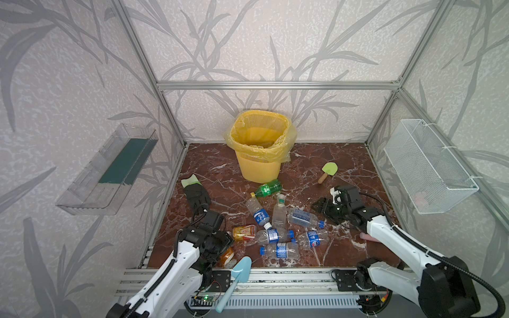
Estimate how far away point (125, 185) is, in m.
0.61
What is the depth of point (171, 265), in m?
0.49
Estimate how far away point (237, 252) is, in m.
0.83
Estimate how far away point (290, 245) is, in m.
0.82
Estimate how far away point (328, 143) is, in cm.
125.6
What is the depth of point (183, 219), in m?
0.92
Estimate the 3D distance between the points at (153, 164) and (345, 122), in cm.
109.4
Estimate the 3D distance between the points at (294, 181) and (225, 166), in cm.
40.8
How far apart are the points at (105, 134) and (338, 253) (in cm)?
100.8
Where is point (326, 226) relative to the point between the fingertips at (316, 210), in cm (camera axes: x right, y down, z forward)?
5.3, 8.5, 3.6
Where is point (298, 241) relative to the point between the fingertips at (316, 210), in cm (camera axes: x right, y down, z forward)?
-8.5, 12.4, -2.6
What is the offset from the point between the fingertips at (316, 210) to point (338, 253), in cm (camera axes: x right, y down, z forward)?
8.3, 17.3, -3.3
